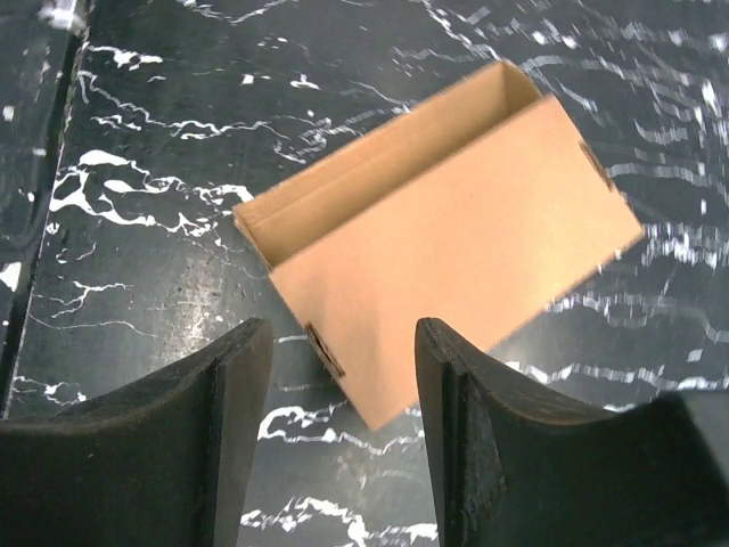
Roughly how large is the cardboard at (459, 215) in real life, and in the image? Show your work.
Physical size ≈ 17.8 cm
Opposite edges: (300, 322), (580, 136)
Apparent size = √((580 - 300)² + (322 - 136)²) = 336 px
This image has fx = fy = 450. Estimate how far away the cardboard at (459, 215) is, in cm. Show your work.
Depth = focal length · physical size / apparent size = 450 · 17.8 / 336 = 23.8 cm
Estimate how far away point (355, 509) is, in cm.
25.8
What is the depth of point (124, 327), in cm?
25.2
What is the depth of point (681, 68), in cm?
31.5
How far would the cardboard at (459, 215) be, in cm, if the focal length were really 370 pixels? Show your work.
Depth = focal length · physical size / apparent size = 370 · 17.8 / 336 = 19.6 cm
